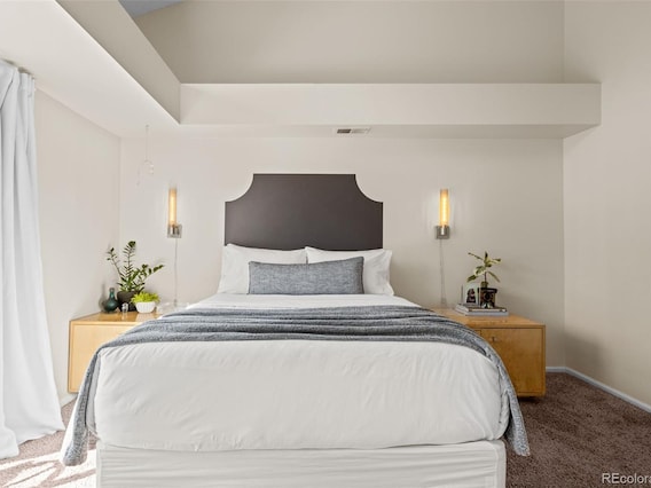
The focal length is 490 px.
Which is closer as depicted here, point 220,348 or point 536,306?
point 220,348

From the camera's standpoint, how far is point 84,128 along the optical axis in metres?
3.63

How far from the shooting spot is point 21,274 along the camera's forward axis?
271 cm

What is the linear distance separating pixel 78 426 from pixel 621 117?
395cm

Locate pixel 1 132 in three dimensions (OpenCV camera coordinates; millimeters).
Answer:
(-1727, -596, 2566)

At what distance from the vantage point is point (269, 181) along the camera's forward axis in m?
4.33

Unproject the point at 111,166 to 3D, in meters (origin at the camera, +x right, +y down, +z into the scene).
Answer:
(-1.83, -0.66, 4.14)

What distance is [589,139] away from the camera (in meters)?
4.04

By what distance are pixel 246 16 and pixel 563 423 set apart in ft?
13.0

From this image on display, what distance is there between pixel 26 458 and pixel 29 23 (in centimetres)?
209

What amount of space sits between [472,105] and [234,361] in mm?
2913

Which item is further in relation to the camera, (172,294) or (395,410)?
(172,294)

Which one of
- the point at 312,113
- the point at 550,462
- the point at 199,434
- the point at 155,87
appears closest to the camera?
the point at 199,434

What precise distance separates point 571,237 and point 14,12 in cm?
421

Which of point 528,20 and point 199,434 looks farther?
point 528,20

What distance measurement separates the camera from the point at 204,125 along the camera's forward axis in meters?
3.85

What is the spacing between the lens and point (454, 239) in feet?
14.4

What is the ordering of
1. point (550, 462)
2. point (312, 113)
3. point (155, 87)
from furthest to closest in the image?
point (312, 113) → point (155, 87) → point (550, 462)

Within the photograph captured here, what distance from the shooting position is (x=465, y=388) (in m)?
2.00

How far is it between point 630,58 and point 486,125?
104 centimetres

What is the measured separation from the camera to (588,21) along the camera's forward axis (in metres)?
4.04

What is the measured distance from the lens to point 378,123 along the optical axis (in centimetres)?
387

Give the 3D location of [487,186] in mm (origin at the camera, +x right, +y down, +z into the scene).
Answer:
(1426, -510, 4378)
